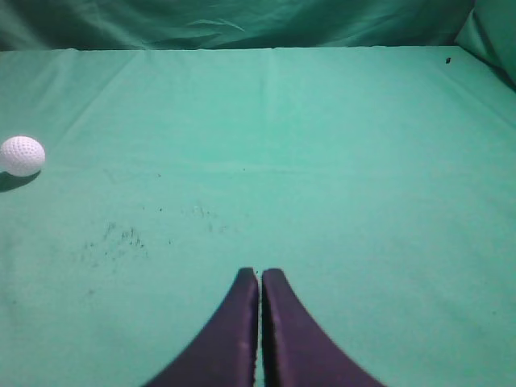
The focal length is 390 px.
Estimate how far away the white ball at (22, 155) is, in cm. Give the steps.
Real span ≈ 3.8 cm
Edge pixels: (22, 136), (22, 176)
Span in the image = 176 - 136 = 40 px
Depth = focal length × real span / span in the image = 390 × 3.8 / 40 = 37.0 cm
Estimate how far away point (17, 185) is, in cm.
39.0
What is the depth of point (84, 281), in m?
0.290
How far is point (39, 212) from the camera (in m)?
0.355
